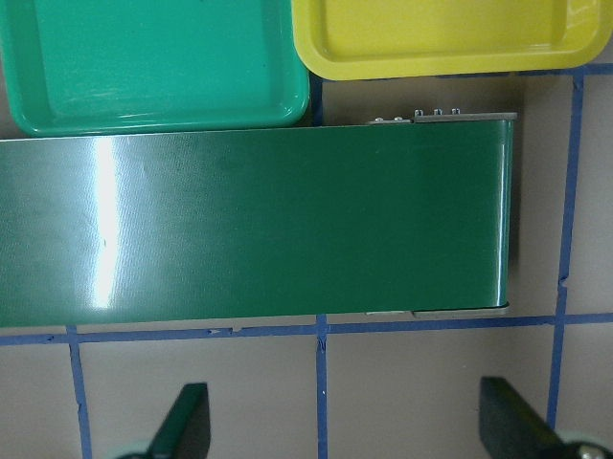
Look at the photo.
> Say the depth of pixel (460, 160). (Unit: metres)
Depth: 0.341 meters.
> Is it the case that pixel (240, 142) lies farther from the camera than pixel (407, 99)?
no
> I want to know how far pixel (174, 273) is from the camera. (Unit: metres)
Close to 0.355 meters.
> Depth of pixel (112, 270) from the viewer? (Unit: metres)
0.354 meters, roughly.
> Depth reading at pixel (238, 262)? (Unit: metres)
Roughly 0.354 meters.
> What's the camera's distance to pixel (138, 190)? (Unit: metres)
Approximately 0.343 meters.
